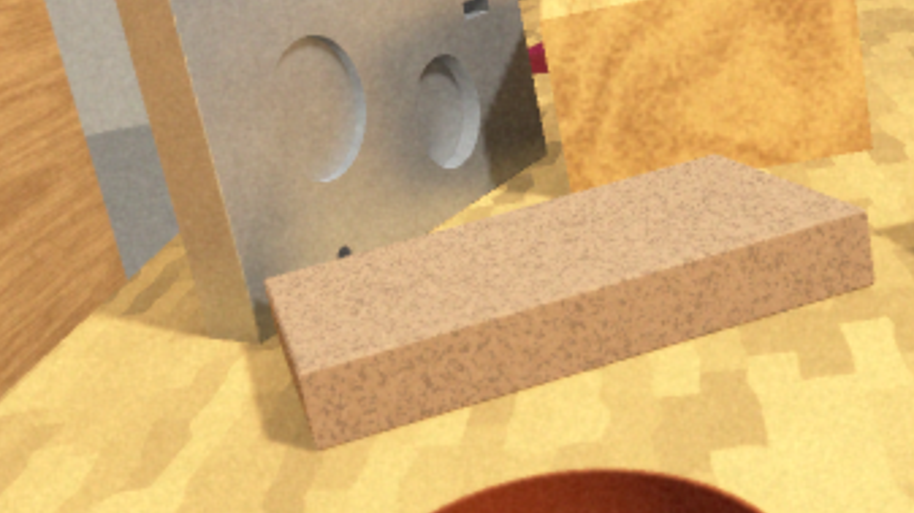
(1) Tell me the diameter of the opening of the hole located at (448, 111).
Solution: 1.6 inches
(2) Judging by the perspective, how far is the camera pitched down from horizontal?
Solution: 19°
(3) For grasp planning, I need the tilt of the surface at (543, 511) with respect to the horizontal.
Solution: 86°
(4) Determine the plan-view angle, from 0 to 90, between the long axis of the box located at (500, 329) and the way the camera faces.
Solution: 78°
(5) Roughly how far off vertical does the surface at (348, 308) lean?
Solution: 90°
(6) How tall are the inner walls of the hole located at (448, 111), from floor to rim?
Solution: 0.3 inches
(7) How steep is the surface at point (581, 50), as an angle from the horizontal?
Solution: 90°
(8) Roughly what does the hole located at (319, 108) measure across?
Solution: 1.8 inches
